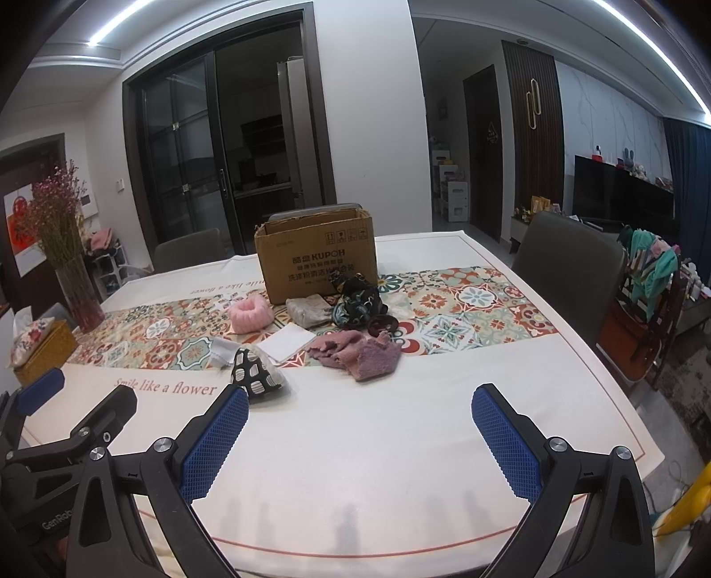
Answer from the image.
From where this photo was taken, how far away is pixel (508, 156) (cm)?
Approx. 219.2 cm
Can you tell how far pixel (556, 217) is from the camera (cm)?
Approx. 57.8 cm
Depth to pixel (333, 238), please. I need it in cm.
Approx. 51.0 cm
